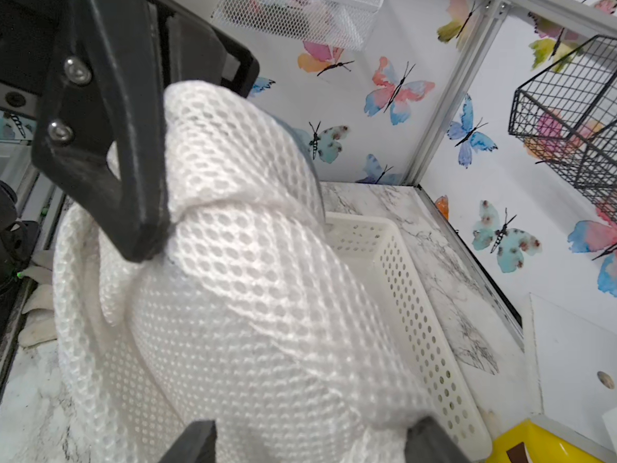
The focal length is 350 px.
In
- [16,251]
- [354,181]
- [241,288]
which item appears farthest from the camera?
[354,181]

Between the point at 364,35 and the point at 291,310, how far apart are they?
0.508m

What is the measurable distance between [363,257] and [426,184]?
35.4 cm

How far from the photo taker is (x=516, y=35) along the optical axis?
645 millimetres

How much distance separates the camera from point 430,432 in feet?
0.266

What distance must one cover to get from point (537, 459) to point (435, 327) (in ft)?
0.520

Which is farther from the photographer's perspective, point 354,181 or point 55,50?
point 354,181

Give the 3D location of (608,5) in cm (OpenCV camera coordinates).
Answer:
(42.8, -29.9, 51.1)

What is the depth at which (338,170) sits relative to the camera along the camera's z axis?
846mm

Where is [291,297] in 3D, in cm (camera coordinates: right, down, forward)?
(-0.3, 1.3, 6.9)

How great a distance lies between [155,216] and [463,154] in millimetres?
795

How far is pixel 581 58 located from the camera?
1.783 feet

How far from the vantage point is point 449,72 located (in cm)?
74.9

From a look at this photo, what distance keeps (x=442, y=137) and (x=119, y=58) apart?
2.721 ft

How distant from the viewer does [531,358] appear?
0.351 meters

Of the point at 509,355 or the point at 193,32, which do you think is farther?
the point at 509,355

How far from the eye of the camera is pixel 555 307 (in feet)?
1.324

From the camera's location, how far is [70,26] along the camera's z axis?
92mm

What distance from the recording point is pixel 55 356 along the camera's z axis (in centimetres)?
38.9

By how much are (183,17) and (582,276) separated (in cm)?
65.1

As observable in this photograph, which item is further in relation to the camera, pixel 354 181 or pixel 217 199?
pixel 354 181

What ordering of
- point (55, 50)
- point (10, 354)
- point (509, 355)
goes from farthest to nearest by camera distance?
point (509, 355)
point (10, 354)
point (55, 50)

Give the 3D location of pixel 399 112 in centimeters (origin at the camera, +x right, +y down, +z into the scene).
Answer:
(20.2, -24.5, 78.5)
